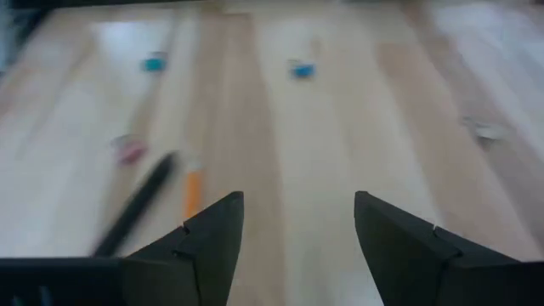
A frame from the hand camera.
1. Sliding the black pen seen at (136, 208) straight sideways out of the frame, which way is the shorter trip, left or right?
left
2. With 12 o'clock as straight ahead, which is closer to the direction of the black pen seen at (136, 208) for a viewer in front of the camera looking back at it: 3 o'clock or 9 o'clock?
3 o'clock
